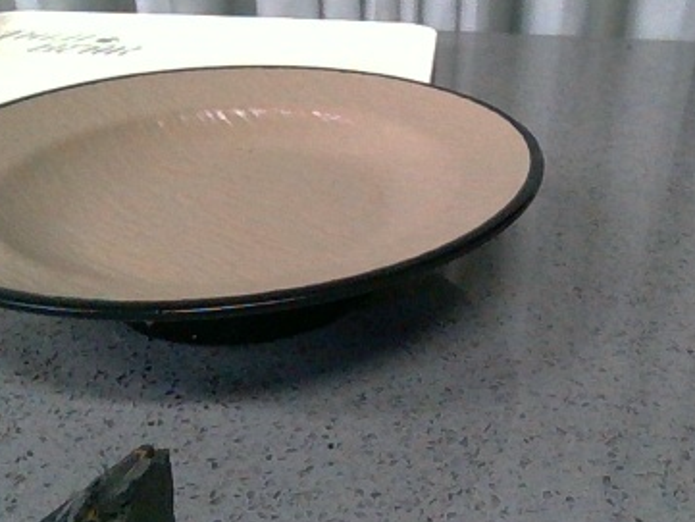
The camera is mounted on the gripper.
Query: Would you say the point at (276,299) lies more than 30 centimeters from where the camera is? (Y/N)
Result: N
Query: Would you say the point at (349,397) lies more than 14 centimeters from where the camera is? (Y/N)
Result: Y
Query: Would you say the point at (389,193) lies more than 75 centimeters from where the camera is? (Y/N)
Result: N
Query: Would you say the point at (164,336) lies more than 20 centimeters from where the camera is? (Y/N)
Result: Y
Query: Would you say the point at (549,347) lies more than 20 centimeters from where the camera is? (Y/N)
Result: Y
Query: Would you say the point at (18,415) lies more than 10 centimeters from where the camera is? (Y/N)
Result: Y
